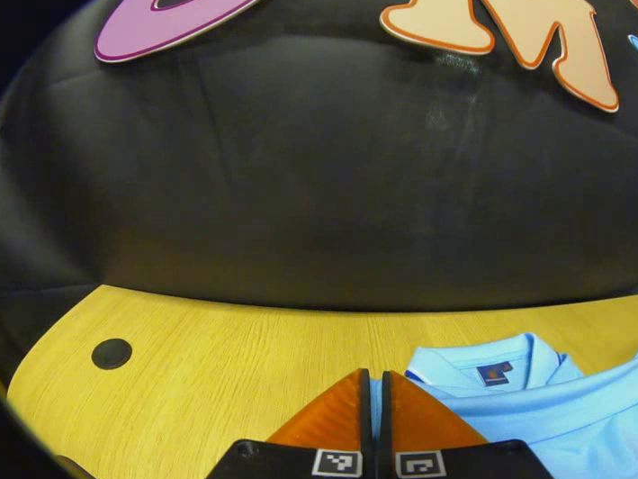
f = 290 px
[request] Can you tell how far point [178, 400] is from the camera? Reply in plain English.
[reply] The estimated depth of point [178, 400] from the camera is 18.5 centimetres.
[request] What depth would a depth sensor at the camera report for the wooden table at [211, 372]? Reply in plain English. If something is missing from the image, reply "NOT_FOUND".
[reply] Measured from the camera, the wooden table at [211, 372] is 22.2 centimetres away.
